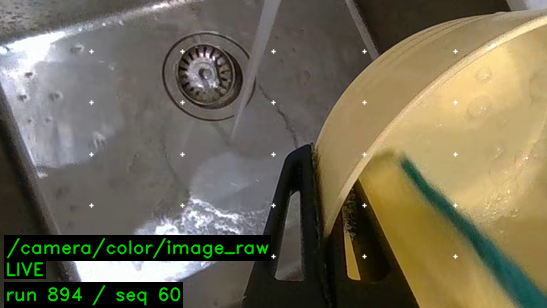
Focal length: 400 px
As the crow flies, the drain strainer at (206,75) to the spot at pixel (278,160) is 6 inches.
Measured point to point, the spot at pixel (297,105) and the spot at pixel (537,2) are 11 inches apart.
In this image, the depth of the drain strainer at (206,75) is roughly 20 inches.
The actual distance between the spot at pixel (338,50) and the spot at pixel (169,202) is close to 12 inches.
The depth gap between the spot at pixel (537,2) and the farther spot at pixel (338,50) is 7 inches.
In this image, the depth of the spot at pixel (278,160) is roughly 20 inches.
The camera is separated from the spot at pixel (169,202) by 18 inches.
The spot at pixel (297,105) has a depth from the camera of 21 inches.
